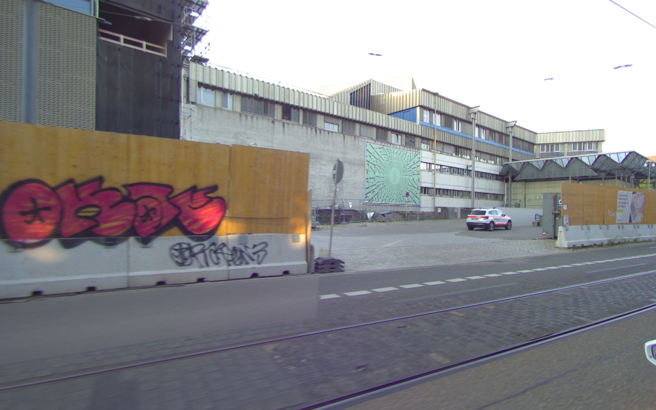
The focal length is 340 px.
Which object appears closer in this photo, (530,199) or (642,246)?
(642,246)

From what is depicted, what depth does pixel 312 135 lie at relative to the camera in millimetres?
32035

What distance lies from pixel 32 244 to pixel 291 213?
16.8ft

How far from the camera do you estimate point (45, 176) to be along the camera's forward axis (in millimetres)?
6282

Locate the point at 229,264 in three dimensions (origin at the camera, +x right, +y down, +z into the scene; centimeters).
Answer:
(-228, 134, 795)

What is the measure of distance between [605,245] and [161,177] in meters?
18.9

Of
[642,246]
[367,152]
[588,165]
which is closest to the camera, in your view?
[642,246]

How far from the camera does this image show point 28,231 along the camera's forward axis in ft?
20.4

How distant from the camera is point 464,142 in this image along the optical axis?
4869 cm

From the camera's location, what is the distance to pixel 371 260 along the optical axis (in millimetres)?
10848

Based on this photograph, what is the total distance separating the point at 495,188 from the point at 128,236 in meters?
57.4

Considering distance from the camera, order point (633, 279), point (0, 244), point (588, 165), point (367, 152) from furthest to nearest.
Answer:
point (588, 165) > point (367, 152) > point (633, 279) > point (0, 244)

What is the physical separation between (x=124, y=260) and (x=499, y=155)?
6026 centimetres

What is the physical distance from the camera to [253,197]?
8.20m

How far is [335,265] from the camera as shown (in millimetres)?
9227

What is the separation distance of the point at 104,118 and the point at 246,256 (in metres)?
19.5

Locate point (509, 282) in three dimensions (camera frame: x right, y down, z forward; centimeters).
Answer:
(397, 163, 743)

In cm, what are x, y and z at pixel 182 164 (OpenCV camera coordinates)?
(-314, -85, 741)

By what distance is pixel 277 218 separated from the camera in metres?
8.55

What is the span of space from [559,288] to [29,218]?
1013 centimetres

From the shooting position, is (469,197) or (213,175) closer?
(213,175)

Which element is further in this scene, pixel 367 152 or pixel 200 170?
pixel 367 152

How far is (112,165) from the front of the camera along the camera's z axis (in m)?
6.78
